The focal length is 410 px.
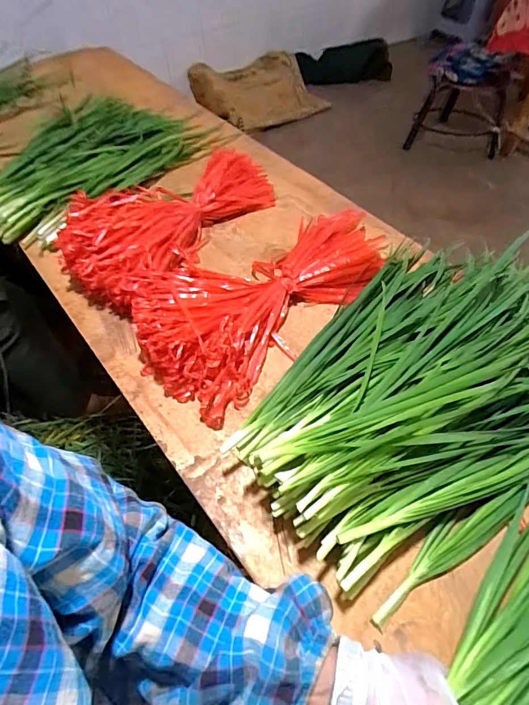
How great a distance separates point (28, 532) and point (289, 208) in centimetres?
56.9

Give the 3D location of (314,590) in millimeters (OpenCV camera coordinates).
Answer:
(36, 171, 294)

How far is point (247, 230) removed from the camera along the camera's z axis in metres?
0.62

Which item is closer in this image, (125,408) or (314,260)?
(314,260)

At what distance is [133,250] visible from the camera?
0.52 m

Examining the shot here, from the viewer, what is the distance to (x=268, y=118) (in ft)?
6.71

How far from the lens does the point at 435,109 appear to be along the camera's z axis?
1.75 meters

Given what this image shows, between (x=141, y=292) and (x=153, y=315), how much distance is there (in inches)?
2.04

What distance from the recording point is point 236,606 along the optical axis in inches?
11.50

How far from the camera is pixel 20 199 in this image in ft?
1.92

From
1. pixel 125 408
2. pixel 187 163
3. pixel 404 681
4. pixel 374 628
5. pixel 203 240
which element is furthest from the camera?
pixel 125 408

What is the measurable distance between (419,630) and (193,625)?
0.624 ft

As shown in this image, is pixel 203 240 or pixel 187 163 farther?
pixel 187 163

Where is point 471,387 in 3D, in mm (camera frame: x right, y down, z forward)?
(183, 31, 360)

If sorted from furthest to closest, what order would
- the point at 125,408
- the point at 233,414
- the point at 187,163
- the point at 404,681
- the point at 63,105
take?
the point at 125,408, the point at 63,105, the point at 187,163, the point at 233,414, the point at 404,681

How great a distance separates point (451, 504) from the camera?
14.05 inches

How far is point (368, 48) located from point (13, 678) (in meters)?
2.10

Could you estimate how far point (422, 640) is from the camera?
331 millimetres

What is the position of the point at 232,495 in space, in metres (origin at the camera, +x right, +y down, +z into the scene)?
(-0.031, 0.139, 0.399)

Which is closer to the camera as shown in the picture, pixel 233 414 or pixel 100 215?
pixel 233 414

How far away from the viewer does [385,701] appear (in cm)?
24.9

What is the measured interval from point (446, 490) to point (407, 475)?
3.7 cm

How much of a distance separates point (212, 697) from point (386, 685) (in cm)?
11.1
